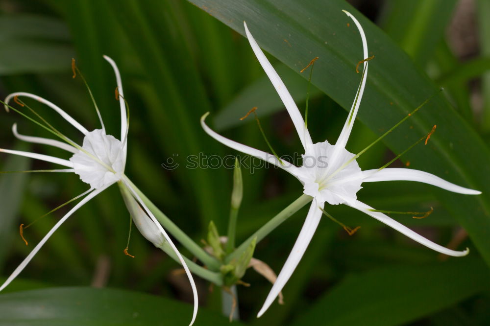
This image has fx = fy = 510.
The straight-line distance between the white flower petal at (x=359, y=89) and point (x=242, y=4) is 9.3 centimetres.
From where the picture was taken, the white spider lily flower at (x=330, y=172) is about 28.1 centimetres away.
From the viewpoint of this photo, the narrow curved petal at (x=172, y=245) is 25.7 centimetres away.
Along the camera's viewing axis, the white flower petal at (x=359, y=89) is 28.1 centimetres out.
